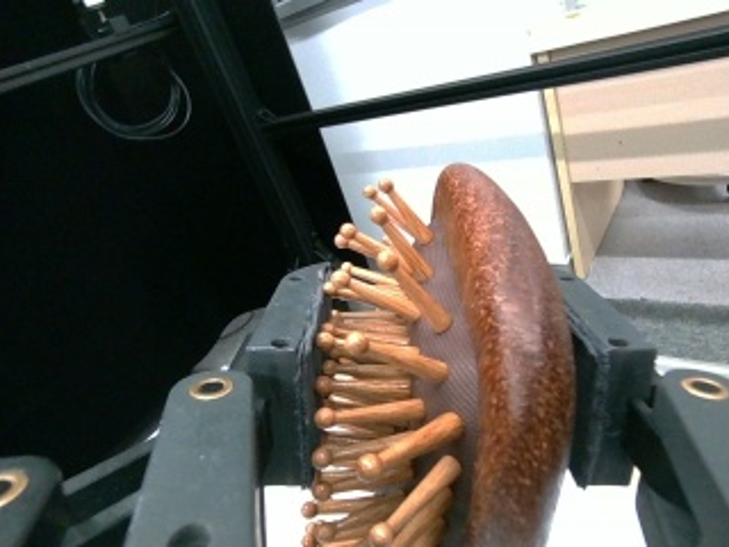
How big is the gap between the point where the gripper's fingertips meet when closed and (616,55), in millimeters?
858

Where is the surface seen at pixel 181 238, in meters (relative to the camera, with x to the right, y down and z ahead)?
(-0.526, -0.102, 1.444)

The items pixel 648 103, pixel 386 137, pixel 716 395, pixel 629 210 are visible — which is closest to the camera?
pixel 716 395

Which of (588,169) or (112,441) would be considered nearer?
(588,169)

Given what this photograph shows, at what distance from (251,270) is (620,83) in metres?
1.152

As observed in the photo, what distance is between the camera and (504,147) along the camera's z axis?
4.300ft

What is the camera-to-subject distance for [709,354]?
1.092 meters

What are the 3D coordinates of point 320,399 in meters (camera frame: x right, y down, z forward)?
(-0.008, 0.022, 0.086)

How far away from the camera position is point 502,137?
1.300 m

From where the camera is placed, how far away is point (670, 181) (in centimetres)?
166.6

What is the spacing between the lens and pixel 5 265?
1128 millimetres

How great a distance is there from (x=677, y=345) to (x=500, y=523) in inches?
51.48

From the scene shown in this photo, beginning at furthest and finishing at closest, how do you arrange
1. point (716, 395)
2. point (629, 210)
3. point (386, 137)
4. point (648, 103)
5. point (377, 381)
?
1. point (629, 210)
2. point (386, 137)
3. point (648, 103)
4. point (377, 381)
5. point (716, 395)

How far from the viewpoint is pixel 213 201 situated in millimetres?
1464

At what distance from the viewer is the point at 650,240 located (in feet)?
4.872

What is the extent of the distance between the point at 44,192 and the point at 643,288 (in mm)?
1542

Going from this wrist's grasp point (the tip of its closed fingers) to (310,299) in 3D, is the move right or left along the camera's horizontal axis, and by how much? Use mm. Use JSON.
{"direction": "left", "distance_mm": 23}

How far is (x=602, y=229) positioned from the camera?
1.556 metres

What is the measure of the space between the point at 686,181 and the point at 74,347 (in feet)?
6.174

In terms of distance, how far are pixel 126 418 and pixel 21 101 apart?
2.757ft

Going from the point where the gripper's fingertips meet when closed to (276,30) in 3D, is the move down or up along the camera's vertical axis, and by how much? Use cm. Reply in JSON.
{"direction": "up", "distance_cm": 60.4}

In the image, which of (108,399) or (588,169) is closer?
(588,169)

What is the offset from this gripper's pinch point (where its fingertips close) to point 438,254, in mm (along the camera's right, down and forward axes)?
(2, -10, -10)

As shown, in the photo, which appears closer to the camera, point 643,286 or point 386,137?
point 643,286

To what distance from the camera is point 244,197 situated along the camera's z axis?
4.965ft

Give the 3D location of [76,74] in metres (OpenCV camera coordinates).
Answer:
(-0.685, -0.475, 1.197)

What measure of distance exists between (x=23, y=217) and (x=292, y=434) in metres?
1.314
